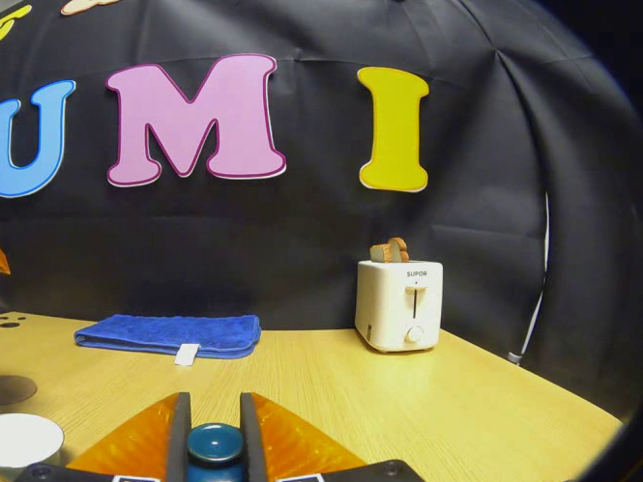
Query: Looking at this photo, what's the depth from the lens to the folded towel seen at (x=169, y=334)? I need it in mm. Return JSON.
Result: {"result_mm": 518}
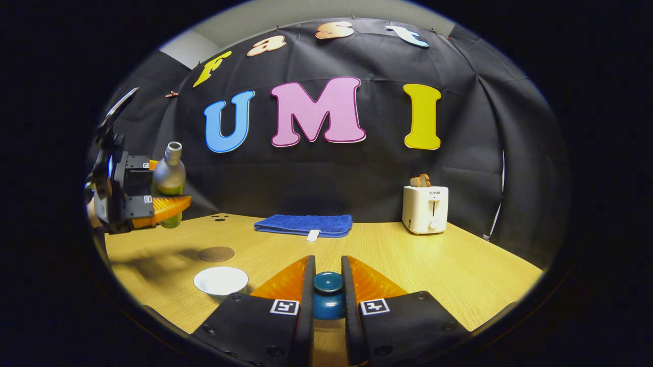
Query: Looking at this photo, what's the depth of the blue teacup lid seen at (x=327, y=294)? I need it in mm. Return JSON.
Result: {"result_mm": 92}
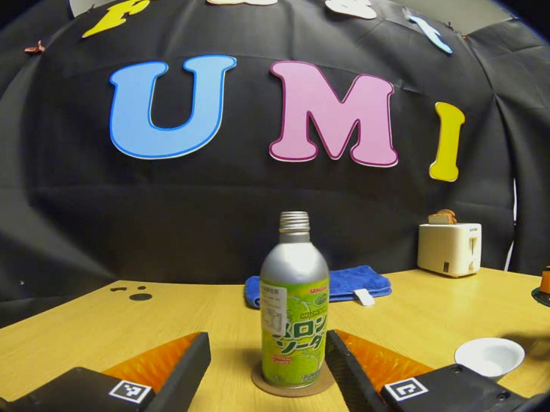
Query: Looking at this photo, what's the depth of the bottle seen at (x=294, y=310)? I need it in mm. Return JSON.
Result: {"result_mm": 149}
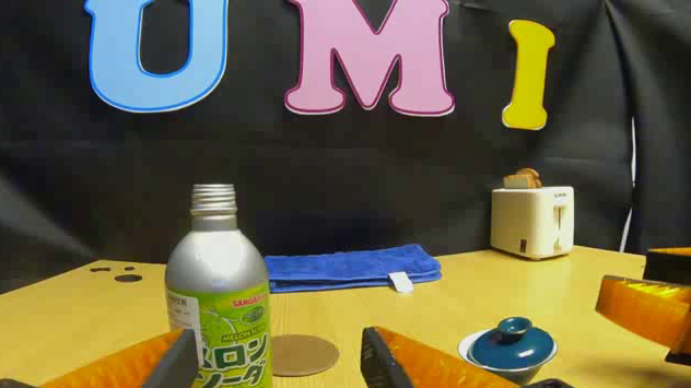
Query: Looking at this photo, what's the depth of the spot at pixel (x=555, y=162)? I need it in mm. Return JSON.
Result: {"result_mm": 741}
